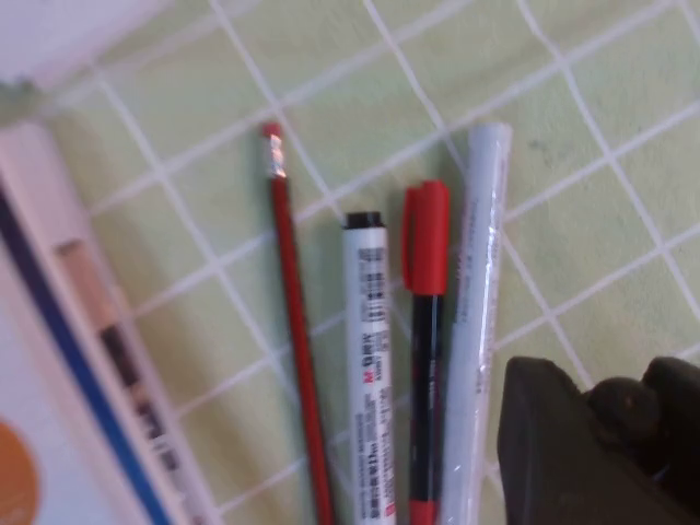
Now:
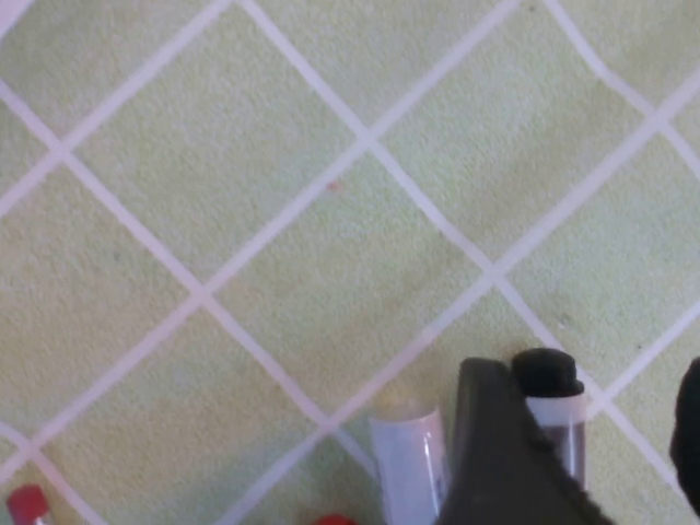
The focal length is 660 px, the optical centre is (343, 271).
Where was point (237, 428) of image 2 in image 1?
[390, 121]
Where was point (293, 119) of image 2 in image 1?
out of view
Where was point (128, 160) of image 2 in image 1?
out of view
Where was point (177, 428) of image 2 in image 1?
[357, 113]
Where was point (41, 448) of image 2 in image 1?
[283, 107]
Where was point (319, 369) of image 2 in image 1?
[444, 98]
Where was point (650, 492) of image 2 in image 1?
[624, 220]
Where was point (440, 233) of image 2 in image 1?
[532, 32]
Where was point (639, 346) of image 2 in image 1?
[636, 127]
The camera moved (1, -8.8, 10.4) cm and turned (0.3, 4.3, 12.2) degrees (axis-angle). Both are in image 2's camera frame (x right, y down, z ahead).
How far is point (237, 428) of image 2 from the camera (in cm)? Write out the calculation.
Match in image 1: (390, 121)
Lens distortion: small
Corrected for the turn = (390, 121) rotated by (-0.3, -4.3, -12.2) degrees = (308, 123)
Shift in y = 123 - 428 = -305 px
Pixels from centre = 123 - 271 = -148 px
Depth = (focal length × move down - pixels from centre × move ahead) / shift = (660 × (-8.8) - (-148) × 10.4) / (-305) = (-5808 - (-1539.2)) / (-305) = -4268.8 / (-305) = 14.0 cm
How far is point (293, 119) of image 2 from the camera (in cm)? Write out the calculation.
Match in image 1: out of view, so can't triangulate
Depth ≈ 13.8 cm
